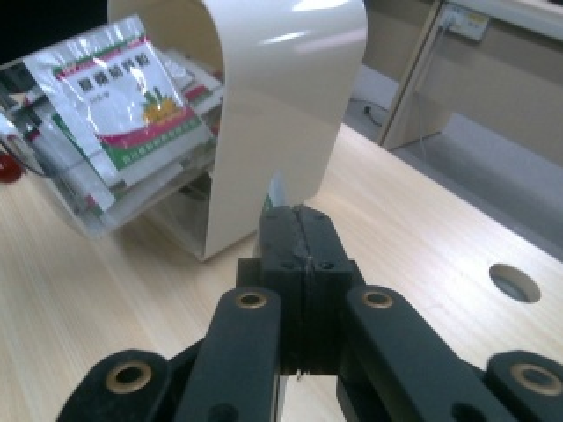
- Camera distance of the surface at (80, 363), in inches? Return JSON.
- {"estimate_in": 9.7}
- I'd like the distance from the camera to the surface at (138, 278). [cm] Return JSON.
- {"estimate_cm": 30.7}
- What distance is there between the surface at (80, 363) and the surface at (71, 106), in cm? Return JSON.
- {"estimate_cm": 16.8}
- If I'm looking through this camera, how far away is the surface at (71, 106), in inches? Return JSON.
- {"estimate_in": 7.7}
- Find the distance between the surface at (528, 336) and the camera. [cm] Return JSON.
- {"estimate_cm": 35.0}
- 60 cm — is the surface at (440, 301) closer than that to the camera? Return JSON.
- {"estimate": true}
